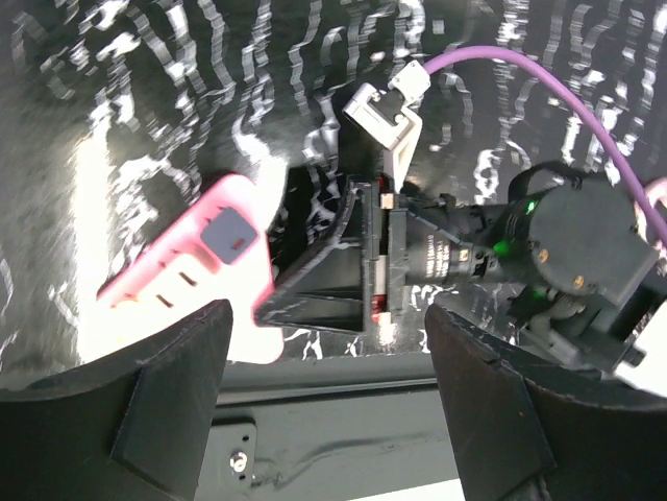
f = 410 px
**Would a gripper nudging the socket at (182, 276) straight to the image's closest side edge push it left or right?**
Left.

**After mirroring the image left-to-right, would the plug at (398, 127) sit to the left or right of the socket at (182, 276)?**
Left.

